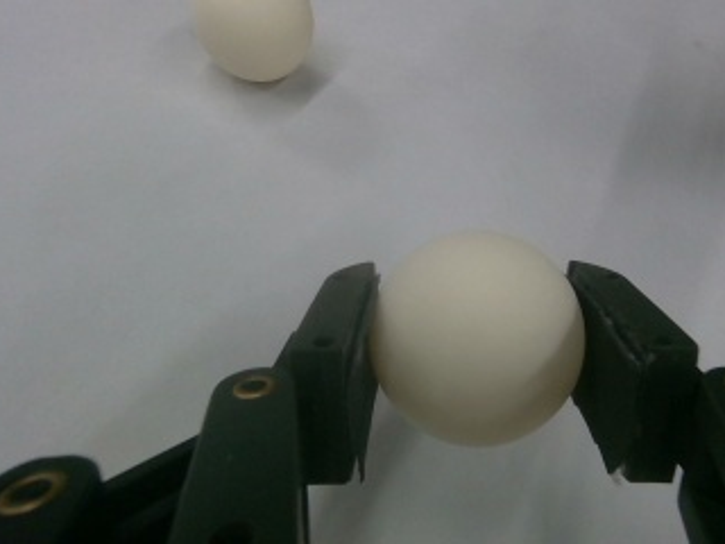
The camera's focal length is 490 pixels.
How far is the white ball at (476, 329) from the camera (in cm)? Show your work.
True span ≈ 3.3 cm
Opposite edges: (476, 234), (476, 445)
Apparent span = 445 − 234 = 211 px
Depth = focal length × true span / apparent span = 490 × 3.3 / 211 = 7.7 cm
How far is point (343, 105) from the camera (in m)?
0.186
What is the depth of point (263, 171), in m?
0.162
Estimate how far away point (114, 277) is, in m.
0.133
